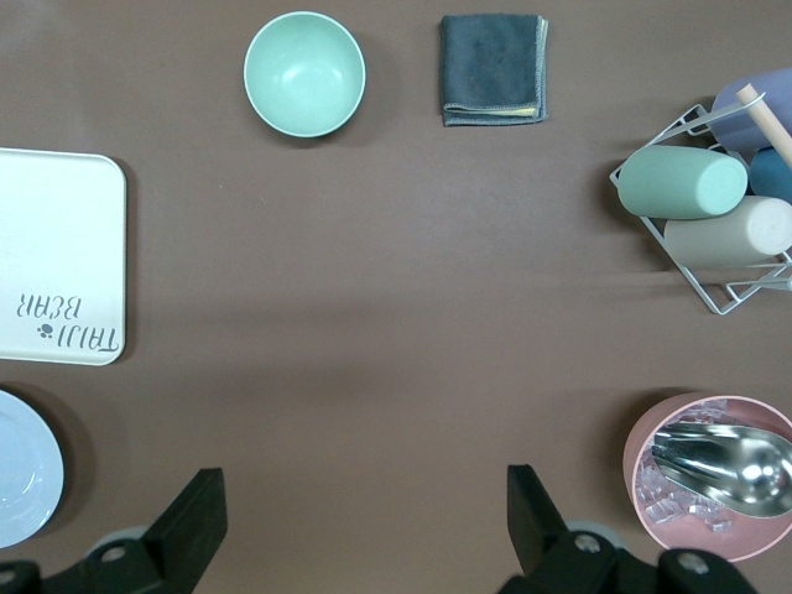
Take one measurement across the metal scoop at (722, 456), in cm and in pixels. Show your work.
True size: about 8.8 cm
Opposite edges: (720, 502), (724, 424)
Size in the image = sqrt((724 - 720)^2 + (502 - 424)^2) = 78 px
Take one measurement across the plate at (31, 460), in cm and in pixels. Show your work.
True size: about 16.4 cm
Opposite edges: (32, 410), (32, 535)
Size in the image = 535 - 410 = 125 px
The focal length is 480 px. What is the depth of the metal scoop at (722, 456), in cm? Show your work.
Depth = focal length * true size / size in the image = 480 * 8.8 / 78 = 54.2 cm
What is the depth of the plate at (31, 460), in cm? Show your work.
Depth = focal length * true size / size in the image = 480 * 16.4 / 125 = 63.0 cm
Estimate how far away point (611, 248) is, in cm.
59.4
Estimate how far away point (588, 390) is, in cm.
61.4
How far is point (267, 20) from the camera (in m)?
0.572
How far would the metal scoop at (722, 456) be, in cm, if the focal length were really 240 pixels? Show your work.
Depth = focal length * true size / size in the image = 240 * 8.8 / 78 = 27.1 cm
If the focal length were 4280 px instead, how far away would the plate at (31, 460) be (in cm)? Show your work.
Depth = focal length * true size / size in the image = 4280 * 16.4 / 125 = 561.5 cm
